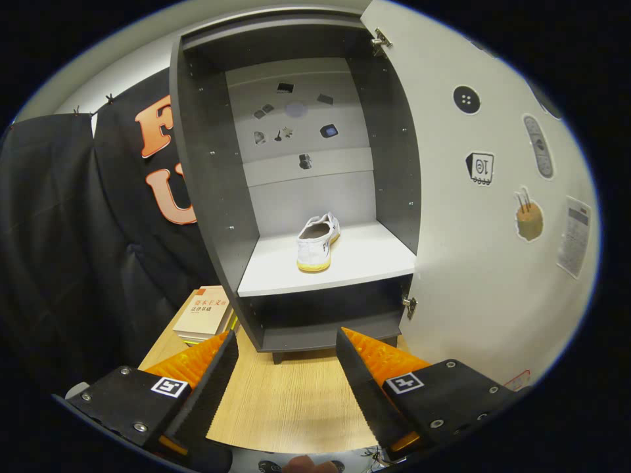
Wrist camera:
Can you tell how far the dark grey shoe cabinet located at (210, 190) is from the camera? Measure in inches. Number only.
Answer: 12.2
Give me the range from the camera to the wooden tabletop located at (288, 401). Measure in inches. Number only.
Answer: 14.1
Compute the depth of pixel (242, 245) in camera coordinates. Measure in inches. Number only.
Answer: 17.2
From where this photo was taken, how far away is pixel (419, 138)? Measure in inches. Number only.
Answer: 10.5
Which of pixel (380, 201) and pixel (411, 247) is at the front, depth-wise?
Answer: pixel (411, 247)
